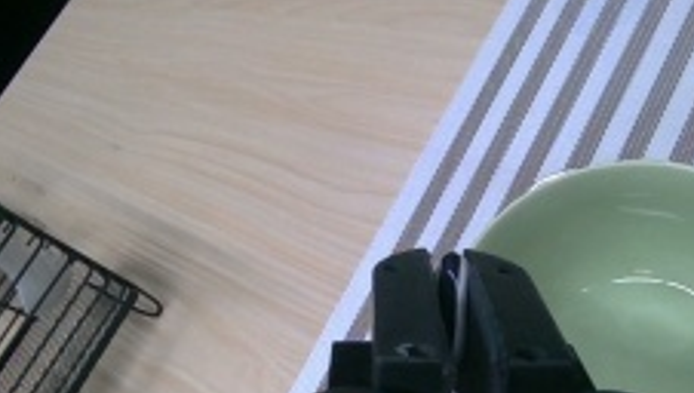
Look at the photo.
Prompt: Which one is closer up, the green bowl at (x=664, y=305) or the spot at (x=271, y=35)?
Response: green bowl at (x=664, y=305)

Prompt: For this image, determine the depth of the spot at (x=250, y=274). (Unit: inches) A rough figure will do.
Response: 16

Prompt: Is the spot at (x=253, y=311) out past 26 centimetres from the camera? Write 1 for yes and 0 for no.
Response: 1

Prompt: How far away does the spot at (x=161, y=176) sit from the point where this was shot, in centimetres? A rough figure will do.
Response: 49

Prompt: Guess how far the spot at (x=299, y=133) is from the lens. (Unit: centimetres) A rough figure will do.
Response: 44

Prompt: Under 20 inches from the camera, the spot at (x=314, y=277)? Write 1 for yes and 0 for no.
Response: 1

